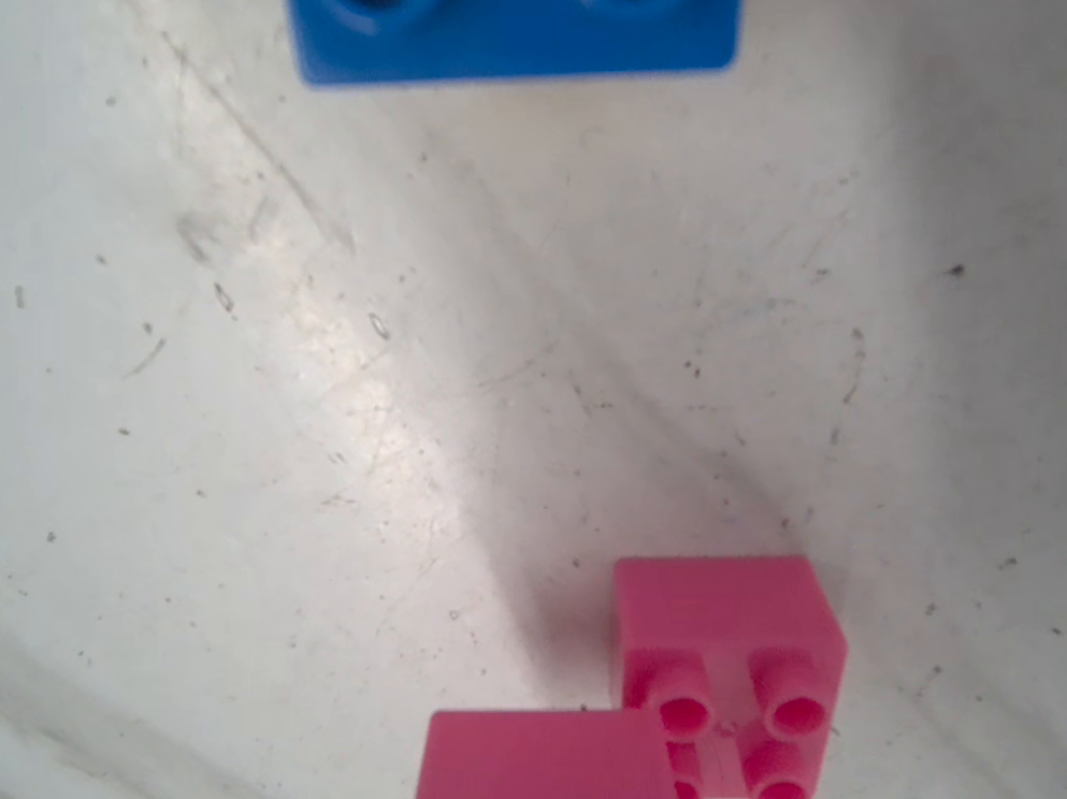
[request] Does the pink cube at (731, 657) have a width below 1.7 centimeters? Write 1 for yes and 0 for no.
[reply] 0
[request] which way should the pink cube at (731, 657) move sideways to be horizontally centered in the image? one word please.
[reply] left
